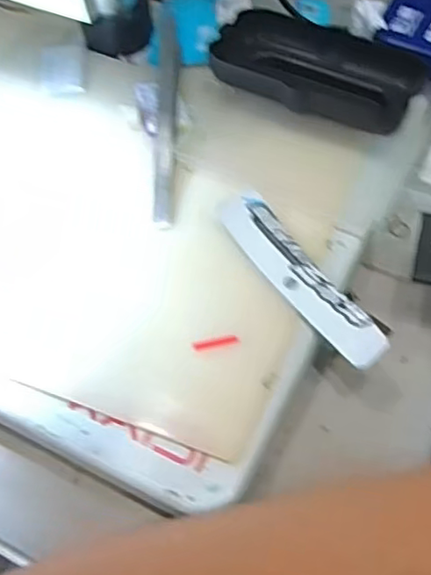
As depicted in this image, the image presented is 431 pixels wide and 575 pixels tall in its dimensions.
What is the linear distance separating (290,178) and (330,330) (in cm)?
8.9

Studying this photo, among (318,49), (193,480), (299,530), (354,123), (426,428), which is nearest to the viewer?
(299,530)

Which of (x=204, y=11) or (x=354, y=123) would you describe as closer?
(x=354, y=123)

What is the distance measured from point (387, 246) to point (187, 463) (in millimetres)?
149

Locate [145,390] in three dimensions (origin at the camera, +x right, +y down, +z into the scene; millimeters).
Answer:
(-28, 41, 246)

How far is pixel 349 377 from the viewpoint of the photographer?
268 millimetres

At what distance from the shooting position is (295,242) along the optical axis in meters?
0.276

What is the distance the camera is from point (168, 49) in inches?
12.53

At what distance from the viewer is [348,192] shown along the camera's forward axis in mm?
293

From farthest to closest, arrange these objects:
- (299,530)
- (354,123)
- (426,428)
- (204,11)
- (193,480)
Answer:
(204,11) → (354,123) → (426,428) → (193,480) → (299,530)

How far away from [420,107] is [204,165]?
0.412 ft

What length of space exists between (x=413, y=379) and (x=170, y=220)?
0.135 m

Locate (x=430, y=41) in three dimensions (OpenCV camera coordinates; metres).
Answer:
(0.117, -0.134, 0.311)

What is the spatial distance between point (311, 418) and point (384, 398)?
0.034m

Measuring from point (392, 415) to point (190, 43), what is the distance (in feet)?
0.784

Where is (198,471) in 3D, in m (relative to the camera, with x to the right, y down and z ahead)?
(-0.006, 0.069, 0.230)

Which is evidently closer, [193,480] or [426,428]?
[193,480]

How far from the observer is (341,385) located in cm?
26.7

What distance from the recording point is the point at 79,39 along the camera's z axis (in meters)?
0.366

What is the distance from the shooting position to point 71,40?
14.42 inches

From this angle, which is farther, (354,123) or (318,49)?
(318,49)

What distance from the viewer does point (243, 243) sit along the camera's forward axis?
0.276 meters

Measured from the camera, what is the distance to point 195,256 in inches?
10.89
